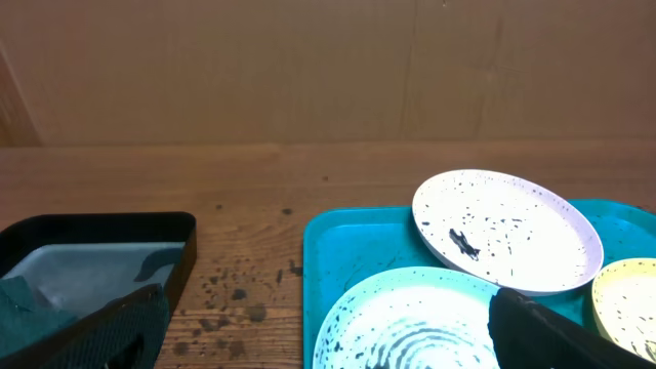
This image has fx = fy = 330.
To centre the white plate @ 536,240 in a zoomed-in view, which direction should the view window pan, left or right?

Right.

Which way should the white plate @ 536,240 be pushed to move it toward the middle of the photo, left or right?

Left.

